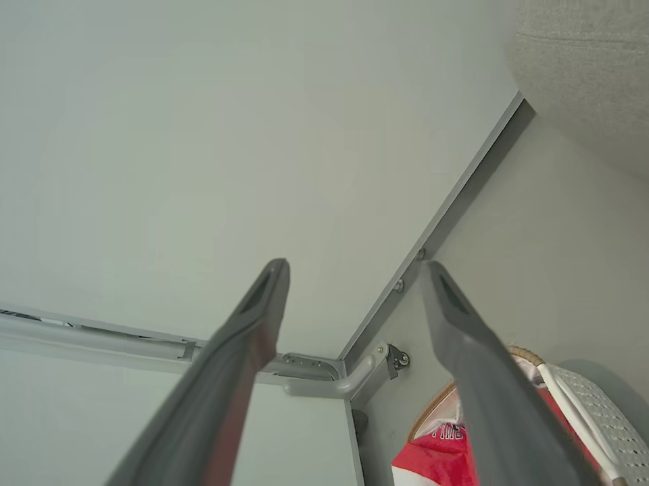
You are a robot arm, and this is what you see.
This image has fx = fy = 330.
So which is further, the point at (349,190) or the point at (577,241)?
The point at (349,190).
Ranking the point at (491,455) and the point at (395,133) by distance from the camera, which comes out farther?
The point at (395,133).
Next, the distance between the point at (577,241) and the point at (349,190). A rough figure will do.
40 centimetres.
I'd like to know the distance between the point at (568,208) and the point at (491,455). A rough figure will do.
60 centimetres.
